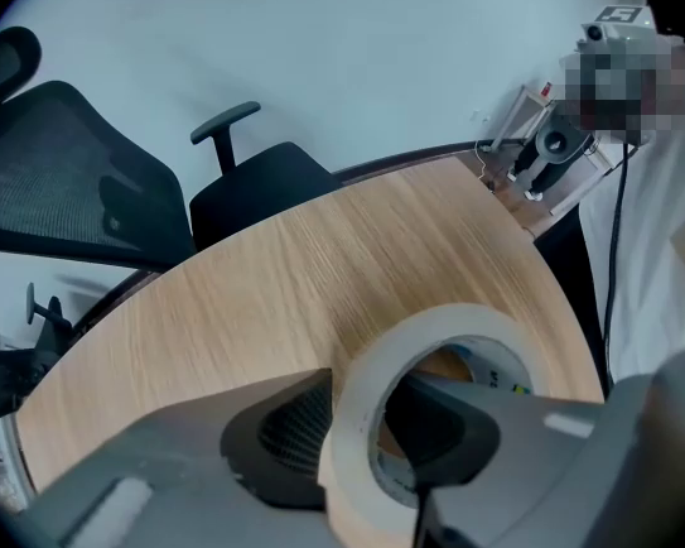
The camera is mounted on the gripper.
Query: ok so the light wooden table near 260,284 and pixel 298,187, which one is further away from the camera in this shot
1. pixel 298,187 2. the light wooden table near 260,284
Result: 1. pixel 298,187
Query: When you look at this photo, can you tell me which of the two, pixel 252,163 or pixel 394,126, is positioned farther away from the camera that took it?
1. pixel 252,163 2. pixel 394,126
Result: 2. pixel 394,126
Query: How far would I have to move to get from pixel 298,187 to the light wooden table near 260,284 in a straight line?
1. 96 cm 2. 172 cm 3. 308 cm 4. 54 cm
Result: 4. 54 cm
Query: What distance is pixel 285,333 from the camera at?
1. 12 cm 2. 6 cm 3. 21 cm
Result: 1. 12 cm
